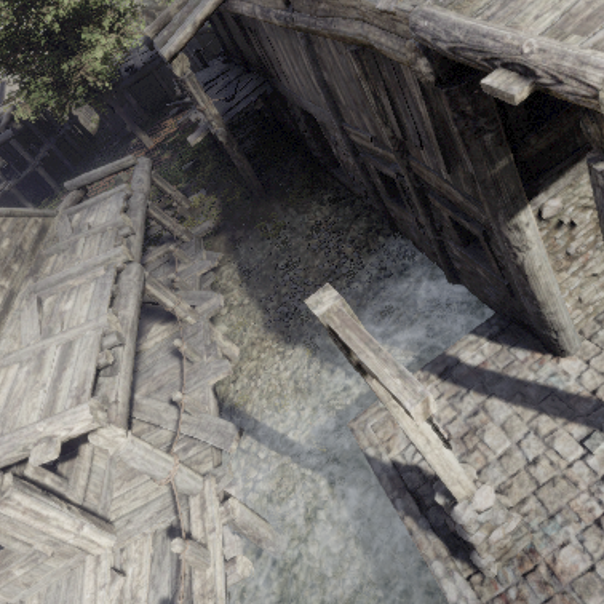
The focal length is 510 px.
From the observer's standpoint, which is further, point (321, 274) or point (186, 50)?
point (186, 50)

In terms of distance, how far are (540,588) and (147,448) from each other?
5.75m

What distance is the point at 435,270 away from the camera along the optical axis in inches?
486

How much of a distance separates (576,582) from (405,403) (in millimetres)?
4754

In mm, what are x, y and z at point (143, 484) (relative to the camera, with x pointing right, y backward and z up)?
(-3063, -10301, -3386)

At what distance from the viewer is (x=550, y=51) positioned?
4175 millimetres

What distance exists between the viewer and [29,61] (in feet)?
72.5

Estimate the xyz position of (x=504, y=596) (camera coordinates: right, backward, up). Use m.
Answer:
(2.45, -7.09, -3.52)

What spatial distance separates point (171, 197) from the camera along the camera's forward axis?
17620 mm

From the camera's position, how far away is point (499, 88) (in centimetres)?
449

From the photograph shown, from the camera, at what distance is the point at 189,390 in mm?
11357

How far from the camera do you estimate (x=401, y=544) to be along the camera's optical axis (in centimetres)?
954

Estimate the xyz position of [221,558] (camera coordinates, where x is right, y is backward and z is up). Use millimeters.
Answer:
(-1258, -8457, -3797)

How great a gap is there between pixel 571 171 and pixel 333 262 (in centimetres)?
759

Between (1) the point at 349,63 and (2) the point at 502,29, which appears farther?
(1) the point at 349,63

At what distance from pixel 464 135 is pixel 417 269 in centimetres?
668

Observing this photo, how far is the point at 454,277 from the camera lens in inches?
409

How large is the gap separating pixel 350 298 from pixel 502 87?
29.0 ft

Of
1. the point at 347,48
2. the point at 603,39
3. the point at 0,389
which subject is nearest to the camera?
the point at 603,39

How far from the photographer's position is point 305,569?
10184 millimetres

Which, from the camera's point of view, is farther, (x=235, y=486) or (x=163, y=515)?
(x=235, y=486)

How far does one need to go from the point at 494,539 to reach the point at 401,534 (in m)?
2.95

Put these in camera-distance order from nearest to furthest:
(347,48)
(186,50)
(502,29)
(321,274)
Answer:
(502,29), (347,48), (321,274), (186,50)
